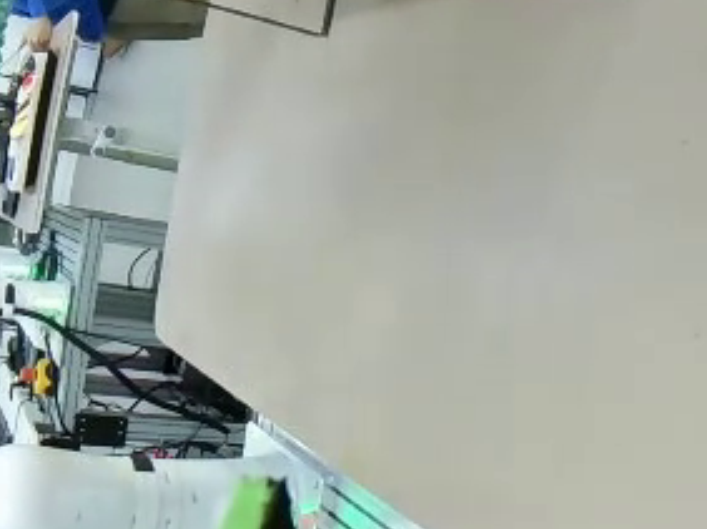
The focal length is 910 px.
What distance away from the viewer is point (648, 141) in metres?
0.47

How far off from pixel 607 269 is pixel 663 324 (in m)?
0.05

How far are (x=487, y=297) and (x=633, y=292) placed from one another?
130 millimetres

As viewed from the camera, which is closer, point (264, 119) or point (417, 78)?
point (417, 78)

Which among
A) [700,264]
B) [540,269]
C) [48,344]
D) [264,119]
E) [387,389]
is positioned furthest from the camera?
[48,344]

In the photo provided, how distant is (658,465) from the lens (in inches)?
17.38

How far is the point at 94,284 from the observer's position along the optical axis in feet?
7.68

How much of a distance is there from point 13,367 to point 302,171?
84.25 inches

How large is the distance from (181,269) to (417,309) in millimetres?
532

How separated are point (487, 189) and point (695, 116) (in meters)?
0.18

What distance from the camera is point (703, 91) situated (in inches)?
17.32

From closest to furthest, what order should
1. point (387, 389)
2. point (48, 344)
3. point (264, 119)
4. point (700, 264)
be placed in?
1. point (700, 264)
2. point (387, 389)
3. point (264, 119)
4. point (48, 344)

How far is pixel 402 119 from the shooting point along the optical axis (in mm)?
702

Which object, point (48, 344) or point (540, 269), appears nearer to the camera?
point (540, 269)

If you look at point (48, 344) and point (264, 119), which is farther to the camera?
point (48, 344)

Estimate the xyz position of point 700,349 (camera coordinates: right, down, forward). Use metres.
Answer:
(0.170, 0.043, 0.426)

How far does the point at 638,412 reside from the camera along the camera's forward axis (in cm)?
45.8

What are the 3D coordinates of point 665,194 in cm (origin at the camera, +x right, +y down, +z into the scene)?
(16.3, -3.6, 45.9)

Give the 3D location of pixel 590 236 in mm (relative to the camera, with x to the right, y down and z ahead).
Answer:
(134, -15, 506)

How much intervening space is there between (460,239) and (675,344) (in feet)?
0.68

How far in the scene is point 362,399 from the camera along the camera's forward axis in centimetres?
70.8

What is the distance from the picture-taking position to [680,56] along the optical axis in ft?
1.50

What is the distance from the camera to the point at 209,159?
3.518 feet
